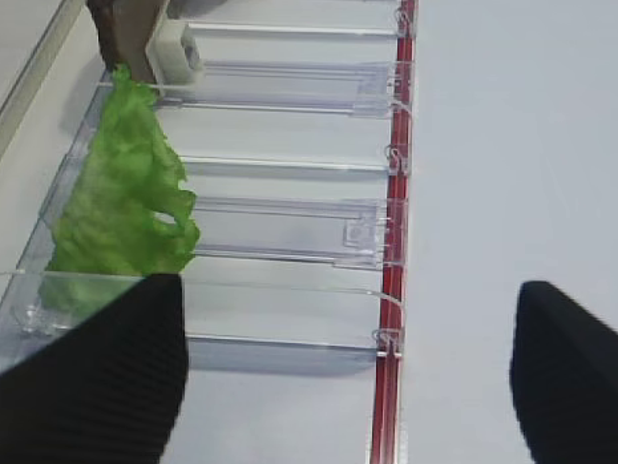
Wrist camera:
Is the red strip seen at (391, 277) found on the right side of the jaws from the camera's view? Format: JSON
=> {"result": true}
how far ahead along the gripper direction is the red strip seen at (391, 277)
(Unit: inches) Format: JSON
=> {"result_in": 7.0}
